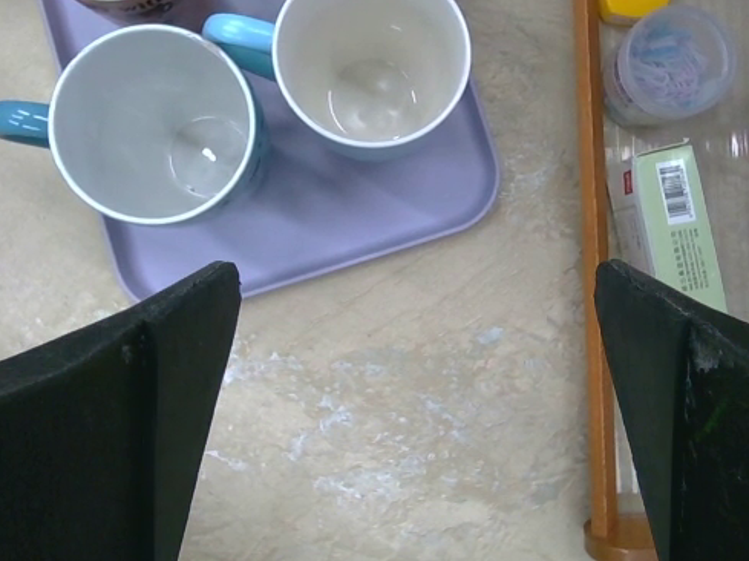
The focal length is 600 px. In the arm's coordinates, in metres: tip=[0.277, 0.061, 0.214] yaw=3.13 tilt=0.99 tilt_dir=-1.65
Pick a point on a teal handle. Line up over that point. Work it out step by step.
Teal handle: at (17, 121)
Spot straight below the gripper: (388, 266)
Gap right in the image ~ -0.159 m
Gap up in the image ~ 0.061 m
Image right, in the arm's axes = (cos(yaw), sin(yaw)) = (cos(3.13), sin(3.13)) = (-1.000, 0.012)
Image up, in the arm's axes = (-sin(yaw), cos(yaw)) = (-0.012, -1.000)
Move = gap right * image right + gap up * image up = -0.159 * (-1.000, 0.012) + 0.061 * (-0.012, -1.000) = (0.158, -0.063) m
Goal = tip + move = (0.277, 0.061) + (0.158, -0.063) = (0.435, -0.002) m
Length of the move = sqrt(0.158**2 + (-0.063)**2) = 0.170 m
Lined up before moving (within 0.02 m)? 0.170 >= 0.02, so no
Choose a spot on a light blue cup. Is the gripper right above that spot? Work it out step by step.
Light blue cup: at (365, 52)
Spot straight below the gripper: (388, 266)
Gap right in the image ~ -0.014 m
Gap up in the image ~ 0.116 m
Image right, in the arm's axes = (cos(yaw), sin(yaw)) = (cos(3.13), sin(3.13)) = (-1.000, 0.012)
Image up, in the arm's axes = (-sin(yaw), cos(yaw)) = (-0.012, -1.000)
Move = gap right * image right + gap up * image up = -0.014 * (-1.000, 0.012) + 0.116 * (-0.012, -1.000) = (0.013, -0.116) m
Goal = tip + move = (0.277, 0.061) + (0.013, -0.116) = (0.290, -0.055) m
Length of the move = sqrt(0.013**2 + (-0.116)**2) = 0.117 m
Lined up (within 0.02 m)? 0.117 >= 0.02, so no
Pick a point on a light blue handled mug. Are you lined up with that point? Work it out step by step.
Light blue handled mug: at (153, 131)
Spot straight below the gripper: (388, 266)
Gap right in the image ~ -0.122 m
Gap up in the image ~ 0.070 m
Image right, in the arm's axes = (cos(yaw), sin(yaw)) = (cos(3.13), sin(3.13)) = (-1.000, 0.012)
Image up, in the arm's axes = (-sin(yaw), cos(yaw)) = (-0.012, -1.000)
Move = gap right * image right + gap up * image up = -0.122 * (-1.000, 0.012) + 0.070 * (-0.012, -1.000) = (0.121, -0.071) m
Goal = tip + move = (0.277, 0.061) + (0.121, -0.071) = (0.398, -0.010) m
Length of the move = sqrt(0.121**2 + (-0.071)**2) = 0.140 m
Lined up (within 0.02 m)? 0.140 >= 0.02, so no
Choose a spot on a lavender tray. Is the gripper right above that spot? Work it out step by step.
Lavender tray: at (327, 213)
Spot straight below the gripper: (388, 266)
Gap right in the image ~ -0.036 m
Gap up in the image ~ 0.030 m
Image right, in the arm's axes = (cos(yaw), sin(yaw)) = (cos(3.13), sin(3.13)) = (-1.000, 0.012)
Image up, in the arm's axes = (-sin(yaw), cos(yaw)) = (-0.012, -1.000)
Move = gap right * image right + gap up * image up = -0.036 * (-1.000, 0.012) + 0.030 * (-0.012, -1.000) = (0.036, -0.030) m
Goal = tip + move = (0.277, 0.061) + (0.036, -0.030) = (0.313, 0.031) m
Length of the move = sqrt(0.036**2 + (-0.030)**2) = 0.047 m
Lined up (within 0.02 m)? 0.047 >= 0.02, so no
